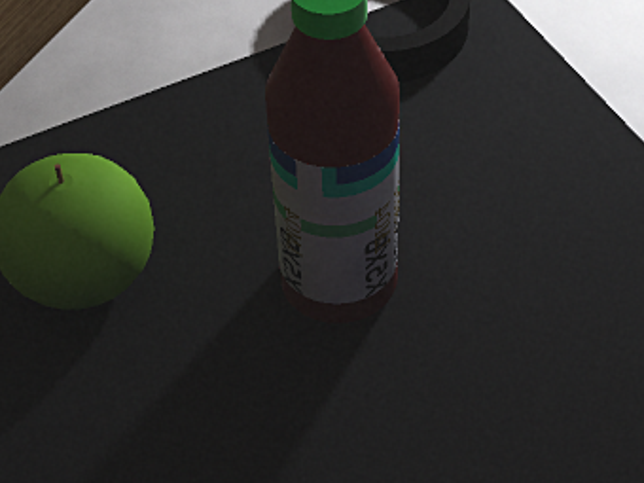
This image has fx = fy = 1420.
Question: What is the distance between the camera and the bottle near (334, 152)?
Answer: 0.58 m.

Question: What is the distance between the camera and pixel (108, 273)?
Answer: 0.64 m.

Question: What is the distance between the camera and pixel (6, 152)?
Answer: 0.75 m.

Question: What is the distance between the camera and pixel (266, 16)?
Answer: 0.81 m.

